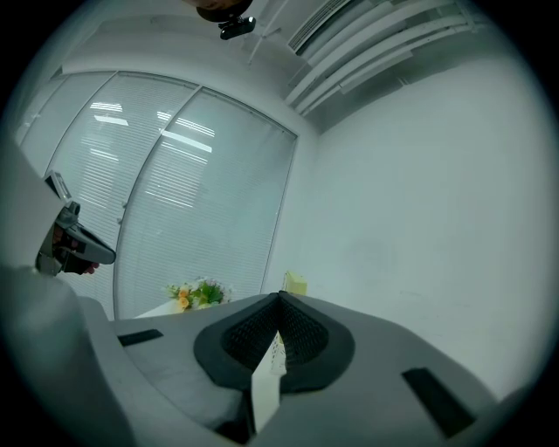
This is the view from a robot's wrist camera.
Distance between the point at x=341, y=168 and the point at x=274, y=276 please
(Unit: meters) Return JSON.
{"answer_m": 1.094}
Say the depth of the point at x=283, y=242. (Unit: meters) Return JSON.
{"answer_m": 1.113}
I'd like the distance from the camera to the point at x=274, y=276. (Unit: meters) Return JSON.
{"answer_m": 1.047}
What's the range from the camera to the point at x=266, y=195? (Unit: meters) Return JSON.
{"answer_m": 1.106}
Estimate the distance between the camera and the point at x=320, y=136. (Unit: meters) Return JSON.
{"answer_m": 1.510}
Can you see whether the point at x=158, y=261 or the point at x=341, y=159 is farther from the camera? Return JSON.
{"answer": "point at x=341, y=159"}
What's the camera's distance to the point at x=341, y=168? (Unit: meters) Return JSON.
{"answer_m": 1.052}
